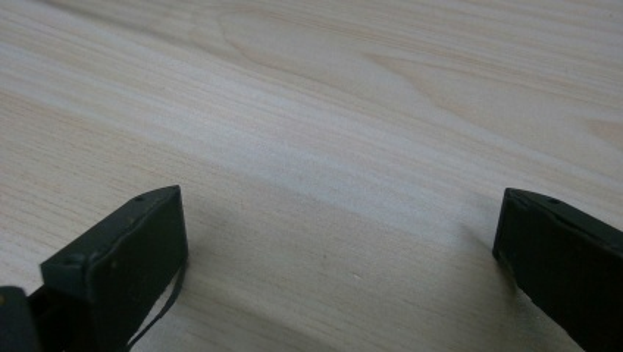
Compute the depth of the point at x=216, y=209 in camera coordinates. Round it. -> 10 cm
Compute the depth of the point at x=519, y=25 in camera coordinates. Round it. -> 15 cm
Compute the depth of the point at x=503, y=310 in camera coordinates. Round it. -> 9 cm
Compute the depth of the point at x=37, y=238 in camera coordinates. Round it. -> 10 cm
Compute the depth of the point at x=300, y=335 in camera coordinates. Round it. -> 9 cm
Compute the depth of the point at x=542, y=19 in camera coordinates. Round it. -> 15 cm
